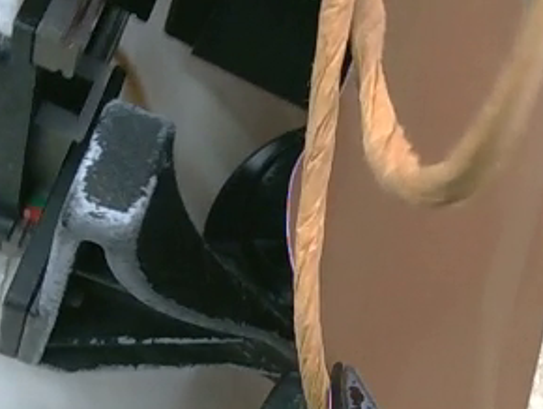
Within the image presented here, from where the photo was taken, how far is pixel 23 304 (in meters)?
0.150

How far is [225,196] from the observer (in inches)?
9.31

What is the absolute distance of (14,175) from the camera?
167mm

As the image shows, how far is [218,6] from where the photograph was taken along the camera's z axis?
0.220 metres

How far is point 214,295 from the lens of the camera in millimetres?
157

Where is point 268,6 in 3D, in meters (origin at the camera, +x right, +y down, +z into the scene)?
(0.000, -0.055, 0.214)

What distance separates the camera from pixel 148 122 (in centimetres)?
11.6

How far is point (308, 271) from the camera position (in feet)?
0.364

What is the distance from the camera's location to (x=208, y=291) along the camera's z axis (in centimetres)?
15.4

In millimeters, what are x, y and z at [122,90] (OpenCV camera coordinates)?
(-36, -27, 186)

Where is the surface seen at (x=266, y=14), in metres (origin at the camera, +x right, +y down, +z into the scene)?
(-0.001, -0.053, 0.217)

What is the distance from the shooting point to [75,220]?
0.108 metres
